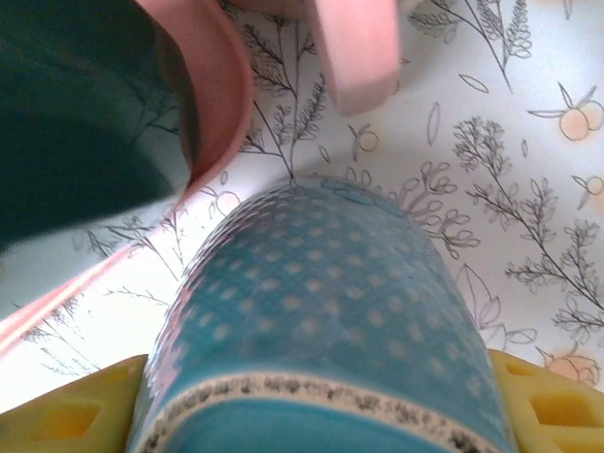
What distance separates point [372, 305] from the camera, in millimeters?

67

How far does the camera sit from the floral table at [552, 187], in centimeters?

13.9

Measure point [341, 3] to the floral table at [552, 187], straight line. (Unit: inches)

4.2

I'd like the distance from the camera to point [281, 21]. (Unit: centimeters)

13.5

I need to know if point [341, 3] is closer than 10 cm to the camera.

yes

